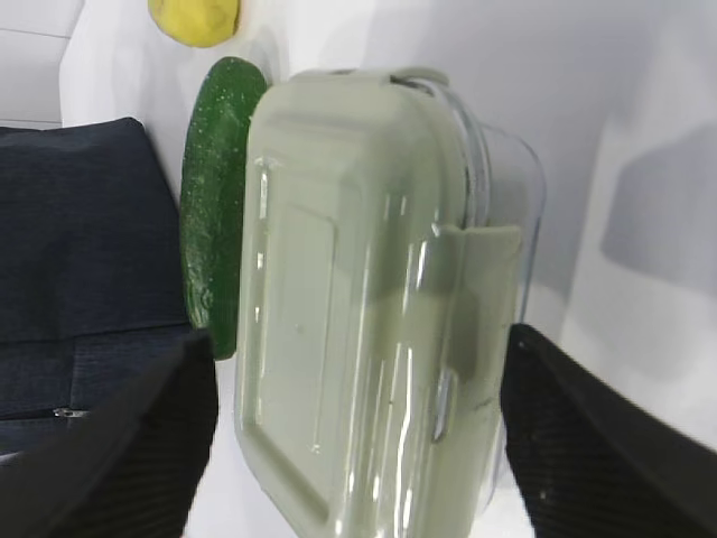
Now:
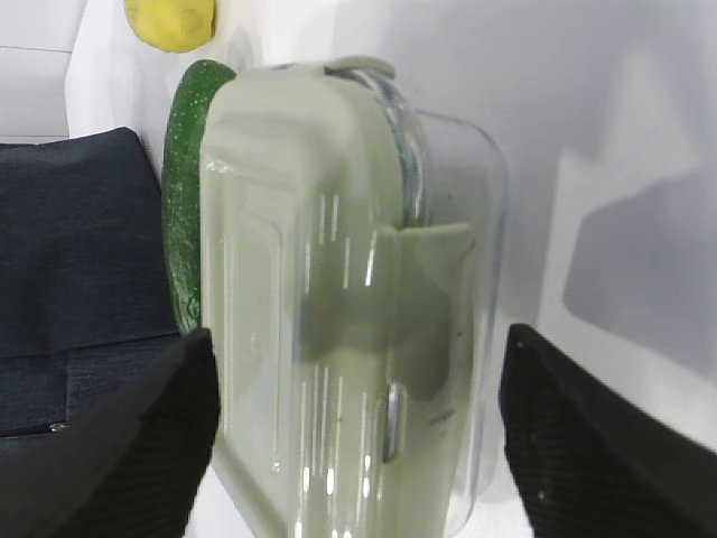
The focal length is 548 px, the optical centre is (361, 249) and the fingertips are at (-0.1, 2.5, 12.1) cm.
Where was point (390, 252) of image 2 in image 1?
[453, 249]
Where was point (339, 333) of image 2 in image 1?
[396, 321]
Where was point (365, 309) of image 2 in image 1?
[425, 300]
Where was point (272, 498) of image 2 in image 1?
[312, 479]
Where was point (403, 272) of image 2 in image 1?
[464, 268]
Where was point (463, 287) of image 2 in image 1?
[509, 284]
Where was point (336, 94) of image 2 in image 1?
[404, 102]
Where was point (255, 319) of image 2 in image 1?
[302, 306]
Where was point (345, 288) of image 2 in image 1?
[407, 281]
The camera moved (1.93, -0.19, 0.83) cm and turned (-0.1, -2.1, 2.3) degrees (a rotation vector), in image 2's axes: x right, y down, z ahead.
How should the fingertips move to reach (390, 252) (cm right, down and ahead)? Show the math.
Same point in image 1: (453, 249)
Lens distortion: small
Corrected for the turn = (453, 249) rotated by (0.1, 2.1, -2.3) degrees = (474, 244)
Disparity in x = 474 − 390 = 84 px
Pixels from centre = 474 − 361 = 113 px
Depth = (focal length × move right − pixels from centre × move ahead) ÷ disparity = (548 × 1.93 − 113 × 0.83) ÷ 84 = (1057.64 − 93.79) ÷ 84 = 963.85 ÷ 84 = 11.5 cm
Right of the camera = (x − centre x) × depth ÷ focal length = (390 − 361) × 11.5 ÷ 548 = 0.6 cm
Down from the camera = (y − centre y) × depth ÷ focal length = (252 − 249) × 11.5 ÷ 548 = 0.1 cm
From the fingertips = (right, down, depth) − fingertips = (0.6, 0.1, 11.5) − (-0.1, 2.5, 12.1) = (0.7, -2.4, -0.6) cm
If I closed now, would that point be between the fingertips? no
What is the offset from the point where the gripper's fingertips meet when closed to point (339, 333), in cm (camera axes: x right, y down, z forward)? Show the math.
Same point in image 1: (396, 321)
Lens distortion: small
Corrected for the turn = (396, 321) rotated by (0.1, 2.1, -2.3) degrees = (419, 318)
Disparity in x = 419 − 339 = 80 px
Pixels from centre = 419 − 361 = 58 px
Depth = (focal length × move right − pixels from centre × move ahead) ÷ disparity = (548 × 1.93 − 58 × 0.83) ÷ 80 = (1057.64 − 48.14) ÷ 80 = 1009.5 ÷ 80 = 12.6 cm
Right of the camera = (x − centre x) × depth ÷ focal length = (339 − 361) × 12.6 ÷ 548 = -0.5 cm
Down from the camera = (y − centre y) × depth ÷ focal length = (333 − 249) × 12.6 ÷ 548 = 1.9 cm
From the fingertips = (right, down, depth) − fingertips = (-0.5, 1.9, 12.6) − (-0.1, 2.5, 12.1) = (-0.4, -0.6, 0.5) cm
If I closed now, would that point be between the fingertips? maybe
